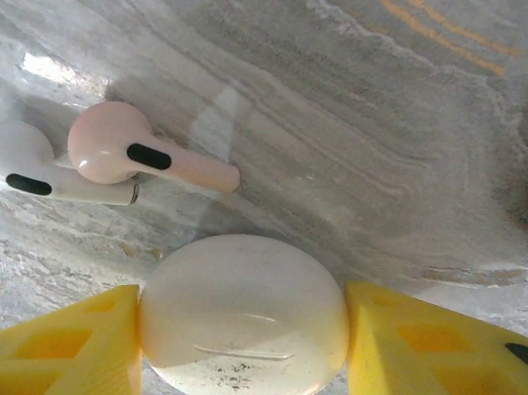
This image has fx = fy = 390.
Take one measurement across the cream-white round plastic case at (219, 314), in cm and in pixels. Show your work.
Physical size ≈ 4.5 cm
Edges: (140, 314), (346, 314)
Size in pixels = 346 - 140 = 206 px
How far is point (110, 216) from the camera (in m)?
0.091
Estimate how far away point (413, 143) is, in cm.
7.6
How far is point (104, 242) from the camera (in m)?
0.096
